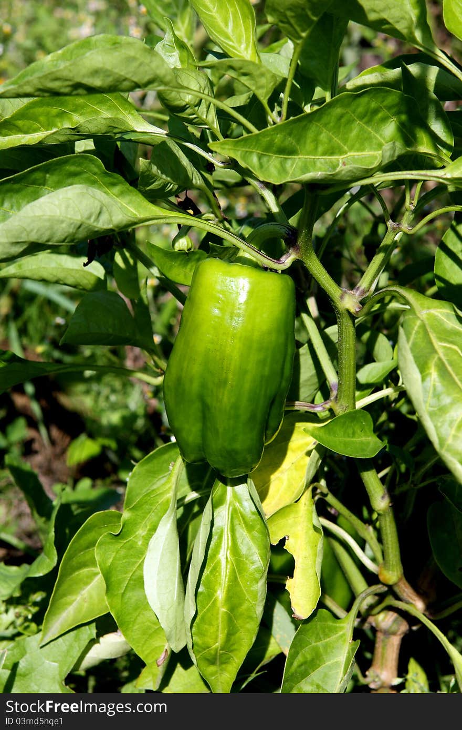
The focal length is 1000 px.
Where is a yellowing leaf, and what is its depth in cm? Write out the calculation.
Position in the image: (301, 551)
Opposite edges: (301, 496), (307, 617)
Span in pixels = √((307 - 301)² + (617 - 496)²) = 121 px
Physical span ≈ 6.5 cm
Depth = focal length × physical span / span in pixels = 1000 × 6.5 / 121 = 53.7 cm
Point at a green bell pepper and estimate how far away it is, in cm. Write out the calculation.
Position in the image: (231, 366)
Opposite edges: (216, 469), (244, 265)
Span in pixels = √((244 - 216)² + (469 - 265)²) = 206 px
Physical span ≈ 9.9 cm
Depth = focal length × physical span / span in pixels = 1000 × 9.9 / 206 = 48.1 cm
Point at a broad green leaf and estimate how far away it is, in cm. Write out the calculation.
Position in the image: (133, 555)
Opposite edges: (146, 457), (153, 685)
Span in pixels = √((153 - 146)² + (685 - 457)²) = 228 px
Physical span ≈ 12.1 cm
Depth = focal length × physical span / span in pixels = 1000 × 12.1 / 228 = 53.1 cm
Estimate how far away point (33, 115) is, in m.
0.474
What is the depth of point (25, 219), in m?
0.421
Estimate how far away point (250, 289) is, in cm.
46.5
